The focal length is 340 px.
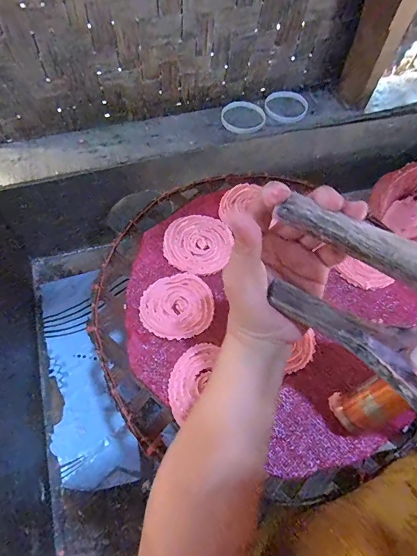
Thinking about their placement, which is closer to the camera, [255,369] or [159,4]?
[255,369]

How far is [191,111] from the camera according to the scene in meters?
0.694

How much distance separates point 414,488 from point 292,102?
0.681 metres

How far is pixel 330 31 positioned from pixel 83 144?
502 millimetres

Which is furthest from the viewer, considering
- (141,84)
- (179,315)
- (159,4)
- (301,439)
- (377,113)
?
(377,113)

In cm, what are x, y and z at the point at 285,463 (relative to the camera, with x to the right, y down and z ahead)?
(7.1, 17.2, 31.6)

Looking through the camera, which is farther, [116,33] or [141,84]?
[141,84]

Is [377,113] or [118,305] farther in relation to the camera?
[377,113]

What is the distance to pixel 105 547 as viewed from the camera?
45.8 centimetres

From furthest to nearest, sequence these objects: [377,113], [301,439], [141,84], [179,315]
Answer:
[377,113] → [141,84] → [179,315] → [301,439]

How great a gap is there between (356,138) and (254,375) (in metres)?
0.549

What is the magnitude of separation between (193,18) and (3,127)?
37.8 cm

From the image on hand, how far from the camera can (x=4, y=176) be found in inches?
23.28

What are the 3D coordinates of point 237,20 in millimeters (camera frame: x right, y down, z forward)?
(48, -428, 568)

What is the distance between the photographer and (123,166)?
624 millimetres

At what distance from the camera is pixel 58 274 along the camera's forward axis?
0.626 m

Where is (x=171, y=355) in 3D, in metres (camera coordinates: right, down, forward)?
(-0.039, 0.082, 0.360)

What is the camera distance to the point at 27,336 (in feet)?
1.863

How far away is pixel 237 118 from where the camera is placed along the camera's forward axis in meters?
0.688

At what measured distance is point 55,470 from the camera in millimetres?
484

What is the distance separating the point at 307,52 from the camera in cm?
64.9

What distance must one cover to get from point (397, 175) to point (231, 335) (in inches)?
20.25

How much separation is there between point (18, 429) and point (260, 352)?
42.2 centimetres
